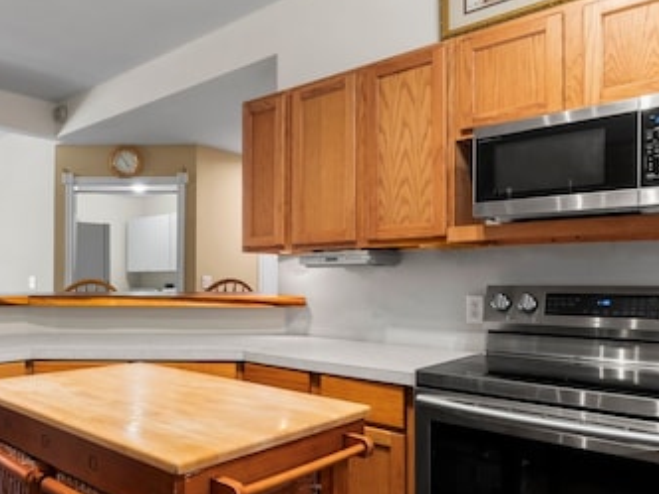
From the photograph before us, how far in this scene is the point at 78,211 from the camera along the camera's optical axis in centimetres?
518

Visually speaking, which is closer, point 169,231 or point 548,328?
point 548,328

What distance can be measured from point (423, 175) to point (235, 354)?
102 centimetres

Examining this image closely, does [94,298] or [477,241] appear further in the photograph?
[94,298]

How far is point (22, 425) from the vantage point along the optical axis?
1.27 metres

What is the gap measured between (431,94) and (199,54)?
1862 mm

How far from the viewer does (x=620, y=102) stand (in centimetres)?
195

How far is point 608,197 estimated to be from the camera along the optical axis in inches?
75.9

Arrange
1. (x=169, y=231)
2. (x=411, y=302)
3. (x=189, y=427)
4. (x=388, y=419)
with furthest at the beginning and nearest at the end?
1. (x=169, y=231)
2. (x=411, y=302)
3. (x=388, y=419)
4. (x=189, y=427)

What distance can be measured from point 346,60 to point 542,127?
47.9 inches

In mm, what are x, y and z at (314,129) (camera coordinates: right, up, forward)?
(-86, 503, 2688)

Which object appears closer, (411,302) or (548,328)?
(548,328)

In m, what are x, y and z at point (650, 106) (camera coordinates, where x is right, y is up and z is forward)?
(0.86, 0.38, 1.90)

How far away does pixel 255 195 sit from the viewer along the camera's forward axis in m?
2.85

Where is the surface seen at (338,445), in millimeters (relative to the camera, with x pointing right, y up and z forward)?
(15, -440, 1300)

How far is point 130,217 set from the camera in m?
6.23

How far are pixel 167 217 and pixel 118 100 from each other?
164 centimetres

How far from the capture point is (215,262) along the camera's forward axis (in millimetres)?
5232

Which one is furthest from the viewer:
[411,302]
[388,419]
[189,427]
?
[411,302]

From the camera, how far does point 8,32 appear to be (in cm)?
341

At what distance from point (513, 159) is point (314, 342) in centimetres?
114

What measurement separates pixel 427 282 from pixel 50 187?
3674 mm

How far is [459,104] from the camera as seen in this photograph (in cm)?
232
